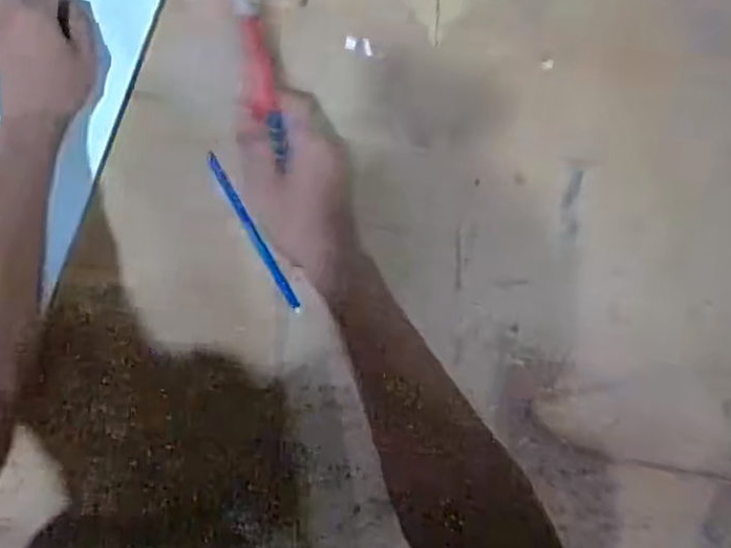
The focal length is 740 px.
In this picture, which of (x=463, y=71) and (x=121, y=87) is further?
(x=463, y=71)

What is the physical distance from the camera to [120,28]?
60.4 centimetres

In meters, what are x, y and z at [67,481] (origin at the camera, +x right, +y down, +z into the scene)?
(-0.256, 0.178, 0.614)

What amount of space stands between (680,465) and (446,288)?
0.303 m

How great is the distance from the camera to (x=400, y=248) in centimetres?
71.9

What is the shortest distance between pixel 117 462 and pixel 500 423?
358mm

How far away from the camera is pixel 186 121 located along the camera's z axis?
0.641m

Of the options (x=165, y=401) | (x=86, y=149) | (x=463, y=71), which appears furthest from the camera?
(x=463, y=71)

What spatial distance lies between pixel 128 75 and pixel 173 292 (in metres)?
0.194

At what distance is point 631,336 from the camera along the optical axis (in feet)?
2.608

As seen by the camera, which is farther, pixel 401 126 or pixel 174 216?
pixel 401 126

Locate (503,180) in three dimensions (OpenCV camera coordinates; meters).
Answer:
(0.131, -0.093, 0.755)

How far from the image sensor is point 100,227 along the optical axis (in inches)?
24.33

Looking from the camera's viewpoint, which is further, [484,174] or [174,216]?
[484,174]

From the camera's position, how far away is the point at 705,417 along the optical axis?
2.671 ft

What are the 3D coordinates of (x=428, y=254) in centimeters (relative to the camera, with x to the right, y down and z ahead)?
(5.6, -2.0, 72.2)

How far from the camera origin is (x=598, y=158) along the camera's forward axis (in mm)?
760

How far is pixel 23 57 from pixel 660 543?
2.448 ft

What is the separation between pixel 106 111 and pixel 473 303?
0.381m

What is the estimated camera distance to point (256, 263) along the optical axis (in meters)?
0.666

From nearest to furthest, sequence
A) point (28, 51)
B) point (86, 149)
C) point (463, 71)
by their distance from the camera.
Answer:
point (28, 51) → point (86, 149) → point (463, 71)

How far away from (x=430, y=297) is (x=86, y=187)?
1.093ft

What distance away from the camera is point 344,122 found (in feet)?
2.317
